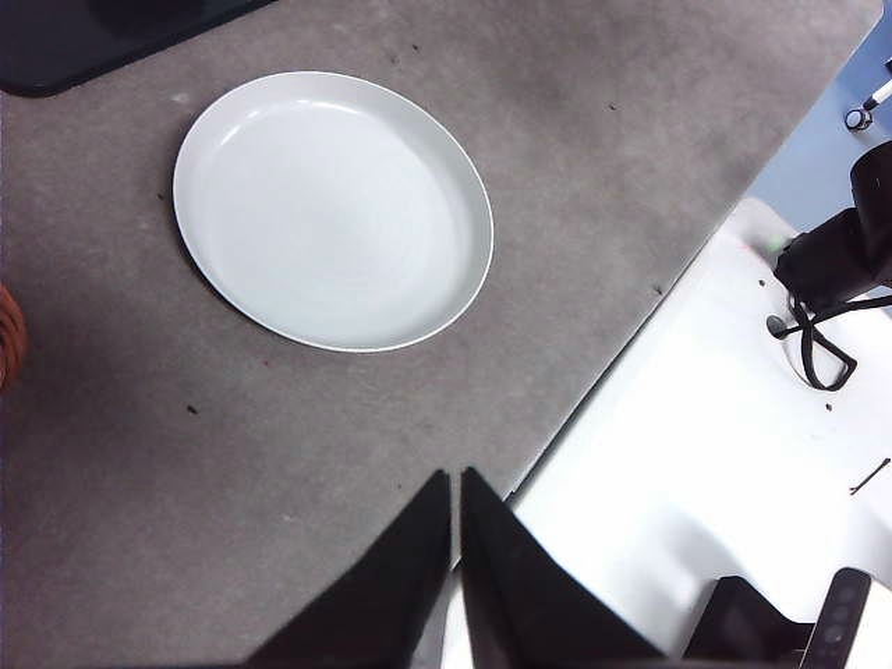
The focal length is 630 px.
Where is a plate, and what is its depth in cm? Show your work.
Location: (332, 208)
Edges: (185, 137), (481, 285)
Apparent size = √((481 − 185)² + (285 − 137)²) = 331 px
True size ≈ 18.7 cm
Distance from the camera = focal length × true size / apparent size = 630 × 18.7 / 331 = 35.6 cm
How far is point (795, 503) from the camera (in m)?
0.432
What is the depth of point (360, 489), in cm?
33.3
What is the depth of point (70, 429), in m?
0.295
